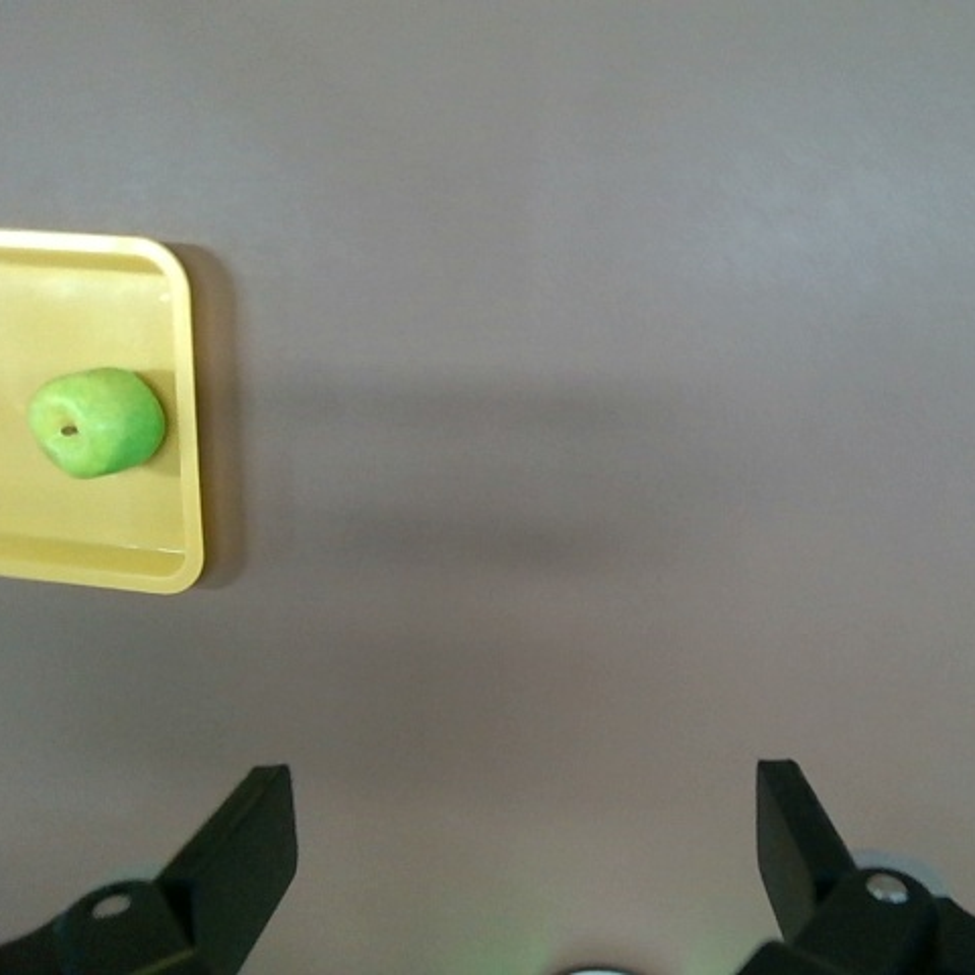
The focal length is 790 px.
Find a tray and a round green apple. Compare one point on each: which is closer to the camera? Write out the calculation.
Tray: at (25, 305), depth ≈ 59.1 cm
Round green apple: at (96, 421), depth ≈ 53.1 cm
Depths: 53.1 < 59.1
Closer to the camera: round green apple
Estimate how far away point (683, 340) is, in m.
0.533
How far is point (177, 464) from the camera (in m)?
0.604
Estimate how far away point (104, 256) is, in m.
0.553
